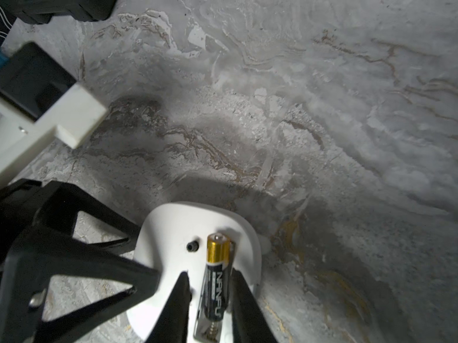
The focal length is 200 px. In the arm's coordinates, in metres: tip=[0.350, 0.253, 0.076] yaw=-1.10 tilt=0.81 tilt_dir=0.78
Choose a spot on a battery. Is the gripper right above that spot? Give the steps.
Battery: pixel (216, 282)
Where the gripper would land: (219, 278)
Offset right in the picture ≈ -0.002 m
Offset up in the picture ≈ -0.001 m
Picture right, in the arm's axes = (cos(yaw), sin(yaw)) = (cos(-1.10), sin(-1.10)) = (0.454, -0.891)
Picture up, in the arm's axes = (-sin(yaw), cos(yaw)) = (0.891, 0.454)
Move = offset right × picture right + offset up × picture up = -0.002 × (0.454, -0.891) + (-0.001) × (0.891, 0.454) = (-0.002, 0.001) m
Target = tip + move = (0.350, 0.253) + (-0.002, 0.001) = (0.348, 0.254) m
Length of the move = √((-0.002)² + 0.001²) = 0.002 m
Lined up (within 0.02 m)? 0.002 < 0.02, so yes
